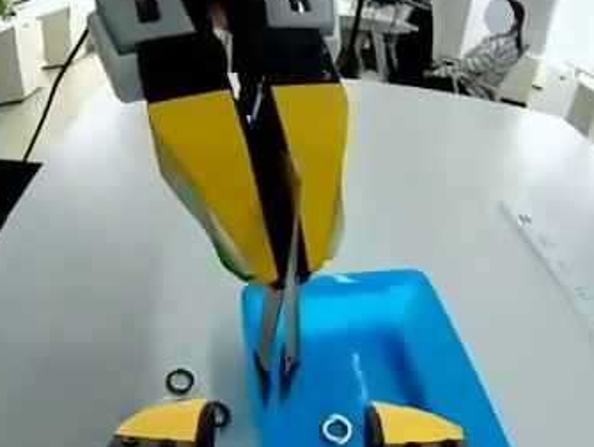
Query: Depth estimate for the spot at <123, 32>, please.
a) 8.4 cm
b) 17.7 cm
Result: a) 8.4 cm
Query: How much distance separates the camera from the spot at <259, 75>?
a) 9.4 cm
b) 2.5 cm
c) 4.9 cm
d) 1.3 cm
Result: a) 9.4 cm
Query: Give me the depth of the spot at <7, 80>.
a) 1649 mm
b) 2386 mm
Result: b) 2386 mm
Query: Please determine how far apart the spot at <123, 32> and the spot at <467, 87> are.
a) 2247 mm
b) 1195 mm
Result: a) 2247 mm
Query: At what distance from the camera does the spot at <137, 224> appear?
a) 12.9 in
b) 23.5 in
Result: a) 12.9 in
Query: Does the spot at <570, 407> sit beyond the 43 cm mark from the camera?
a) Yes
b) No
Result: b) No
